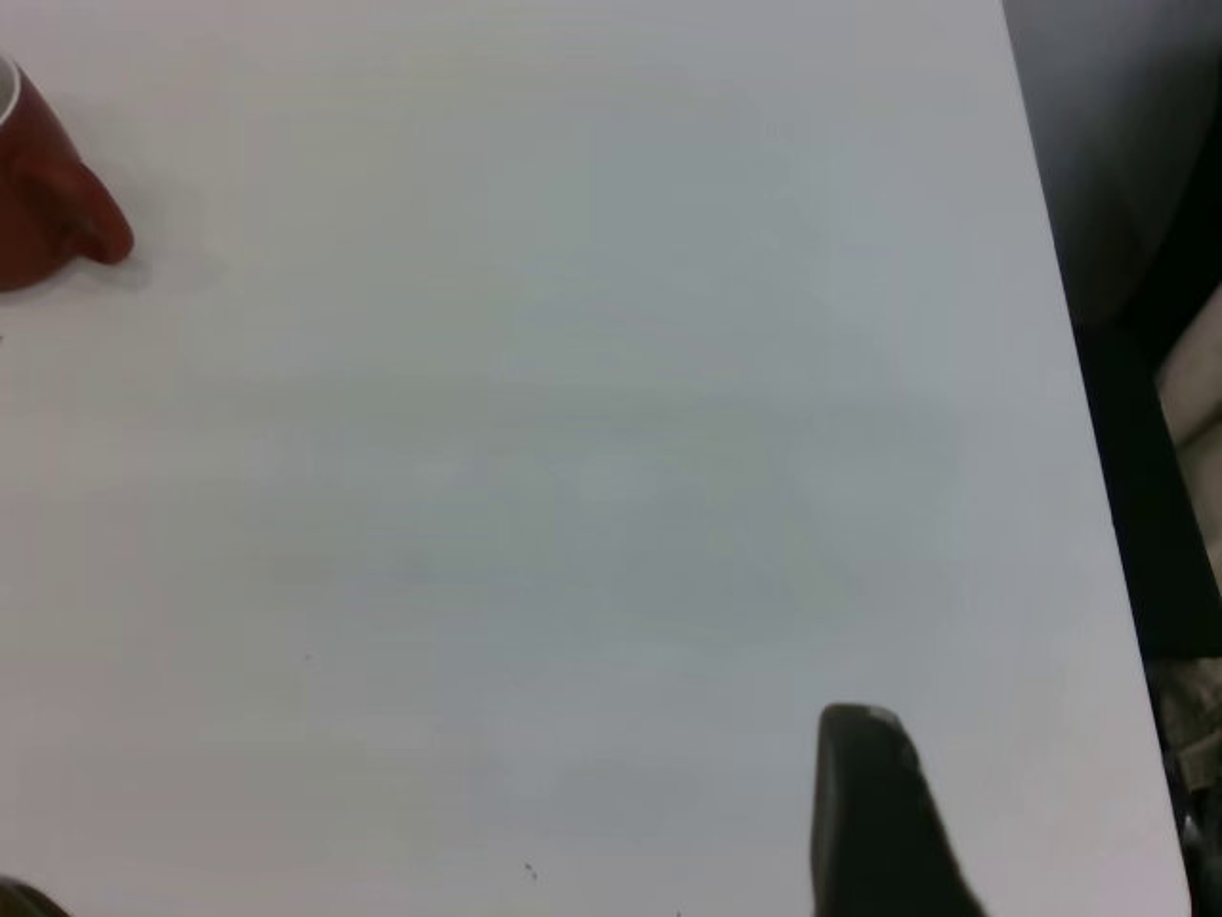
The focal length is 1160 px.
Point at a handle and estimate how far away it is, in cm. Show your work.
Location: (100, 234)
Opposite edges: (43, 159), (121, 261)
Span in the image = √((121 − 43)² + (261 − 159)²) = 128 px
Real span ≈ 6.2 cm
Distance from the camera = focal length × real span ÷ span in the image = 1160 × 6.2 ÷ 128 = 56.2 cm
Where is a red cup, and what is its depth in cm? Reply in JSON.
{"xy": [58, 211], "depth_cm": 53.4}
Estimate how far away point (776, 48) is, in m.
0.67
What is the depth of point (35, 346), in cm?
55.3
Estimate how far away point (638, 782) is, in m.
0.46
